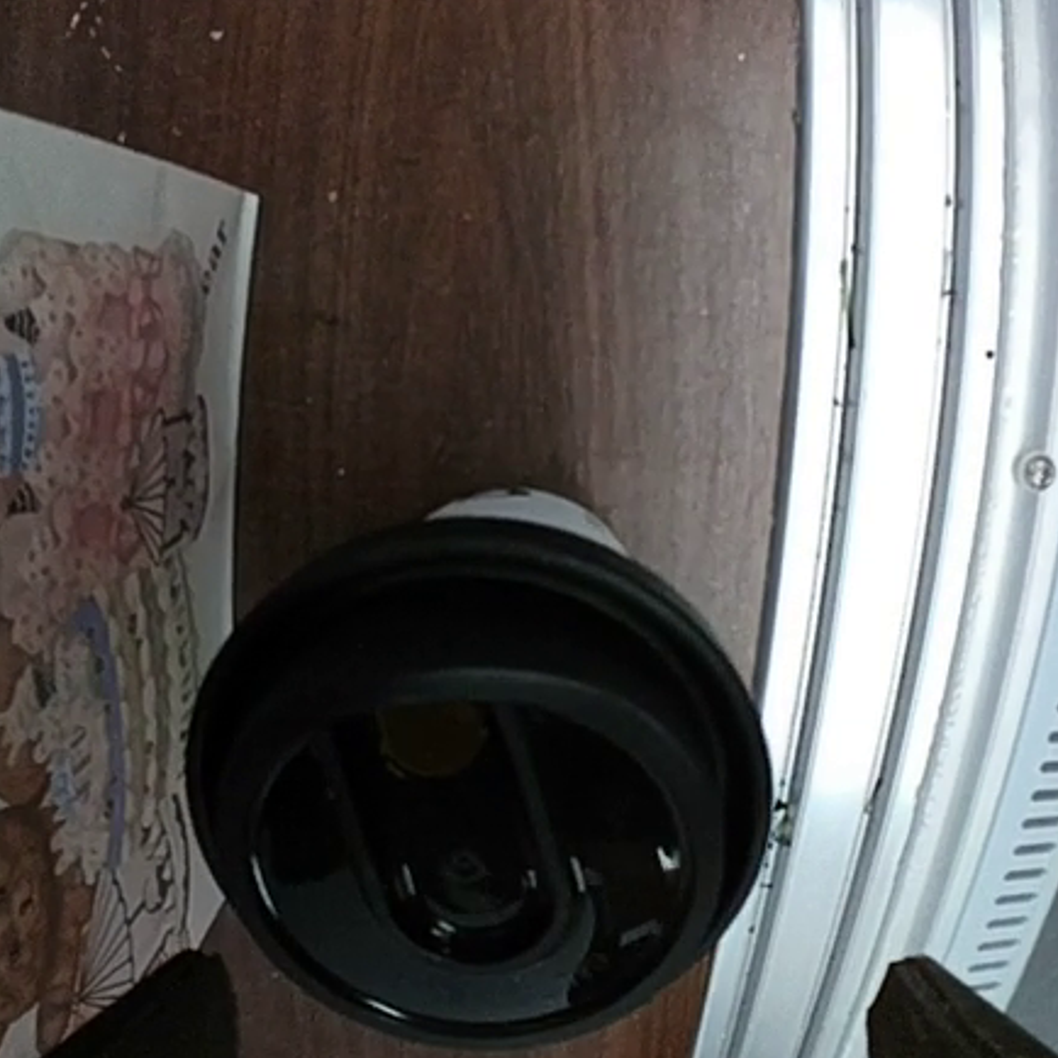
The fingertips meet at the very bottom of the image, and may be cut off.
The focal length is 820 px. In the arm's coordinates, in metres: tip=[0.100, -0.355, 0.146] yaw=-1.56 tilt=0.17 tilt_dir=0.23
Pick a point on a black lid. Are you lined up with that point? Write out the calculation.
Black lid: pixel (479, 759)
Spot straight below the gripper: (558, 949)
Offset right in the picture ≈ -0.011 m
Offset up in the picture ≈ 0.029 m
Picture right, in the arm's axes = (cos(yaw), sin(yaw)) = (cos(-1.56), sin(-1.56)) = (0.011, -1.000)
Picture up, in the arm's axes = (-sin(yaw), cos(yaw)) = (1.000, 0.011)
Move = offset right × picture right + offset up × picture up = -0.011 × (0.011, -1.000) + 0.029 × (1.000, 0.011) = (0.029, 0.011) m
Target = tip + move = (0.100, -0.355) + (0.029, 0.011) = (0.129, -0.344) m
Distance to move = √(0.029² + 0.011²) = 0.031 m
Lined up (within 0.02 m)? 0.031 ≥ 0.02, so no
